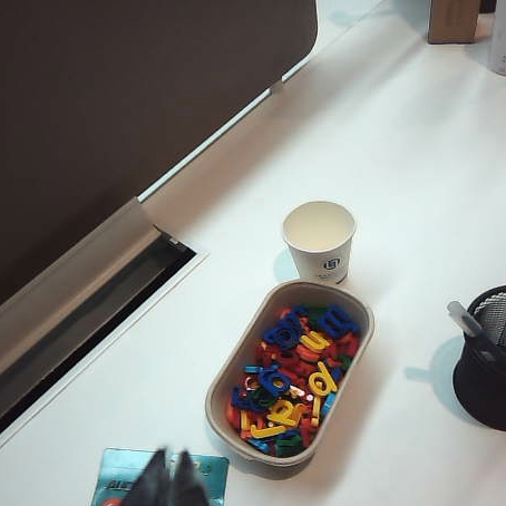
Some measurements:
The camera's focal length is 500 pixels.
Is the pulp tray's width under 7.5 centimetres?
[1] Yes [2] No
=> 2
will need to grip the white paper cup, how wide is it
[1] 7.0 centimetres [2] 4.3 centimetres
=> 1
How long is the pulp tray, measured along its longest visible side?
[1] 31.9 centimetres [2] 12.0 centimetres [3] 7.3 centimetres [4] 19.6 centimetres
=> 4
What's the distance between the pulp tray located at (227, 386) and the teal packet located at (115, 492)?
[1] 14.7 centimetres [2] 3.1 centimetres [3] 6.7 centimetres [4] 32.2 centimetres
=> 1
